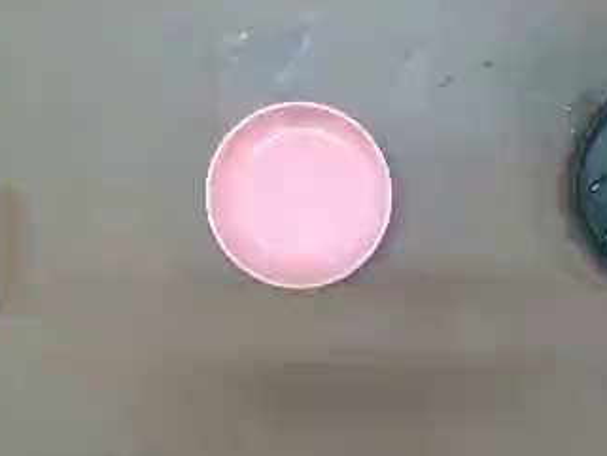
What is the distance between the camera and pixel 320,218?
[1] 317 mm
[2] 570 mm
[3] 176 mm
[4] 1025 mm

[2]

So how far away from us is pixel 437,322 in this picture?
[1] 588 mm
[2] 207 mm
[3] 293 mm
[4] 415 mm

[1]

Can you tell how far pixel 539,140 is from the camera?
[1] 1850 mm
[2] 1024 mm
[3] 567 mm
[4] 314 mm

[3]

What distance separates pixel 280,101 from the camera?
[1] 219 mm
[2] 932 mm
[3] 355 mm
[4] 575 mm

[4]

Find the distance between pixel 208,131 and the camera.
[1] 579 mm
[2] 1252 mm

[1]

